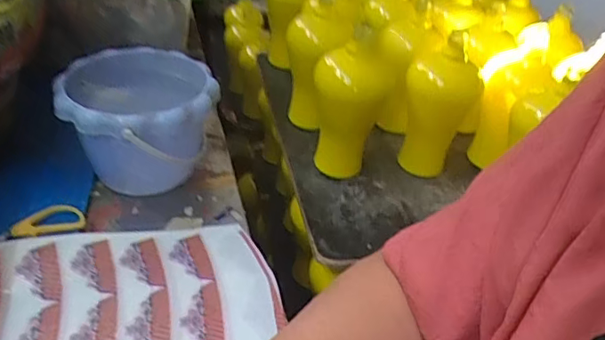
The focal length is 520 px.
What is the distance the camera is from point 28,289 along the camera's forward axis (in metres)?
0.44

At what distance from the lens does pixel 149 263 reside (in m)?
0.48

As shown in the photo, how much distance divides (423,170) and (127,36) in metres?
0.47

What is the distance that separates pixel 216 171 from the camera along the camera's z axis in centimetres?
60.2

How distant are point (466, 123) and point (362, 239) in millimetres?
246

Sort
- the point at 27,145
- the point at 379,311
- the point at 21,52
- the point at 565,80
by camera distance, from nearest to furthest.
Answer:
1. the point at 379,311
2. the point at 21,52
3. the point at 27,145
4. the point at 565,80

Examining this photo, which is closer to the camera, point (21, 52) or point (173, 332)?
point (173, 332)

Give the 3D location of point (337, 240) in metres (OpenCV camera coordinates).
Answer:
(0.043, 0.087, 0.643)

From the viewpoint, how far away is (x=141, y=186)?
0.55 meters

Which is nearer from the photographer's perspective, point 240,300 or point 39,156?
point 240,300

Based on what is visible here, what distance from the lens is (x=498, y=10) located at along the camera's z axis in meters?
0.85

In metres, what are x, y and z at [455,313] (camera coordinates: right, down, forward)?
(0.082, 0.077, 0.280)

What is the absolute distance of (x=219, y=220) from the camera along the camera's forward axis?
0.54 m

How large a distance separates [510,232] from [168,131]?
0.34 m

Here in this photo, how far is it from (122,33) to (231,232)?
331 mm

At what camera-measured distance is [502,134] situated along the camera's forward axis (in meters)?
0.82

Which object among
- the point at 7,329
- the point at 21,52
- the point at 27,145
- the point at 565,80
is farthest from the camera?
the point at 565,80

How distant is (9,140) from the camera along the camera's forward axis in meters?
0.56

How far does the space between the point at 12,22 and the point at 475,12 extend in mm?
859

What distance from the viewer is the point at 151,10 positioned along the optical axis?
0.68 metres

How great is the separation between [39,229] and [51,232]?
0.01 meters

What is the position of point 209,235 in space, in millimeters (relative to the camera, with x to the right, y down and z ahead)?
(-93, 66, 522)
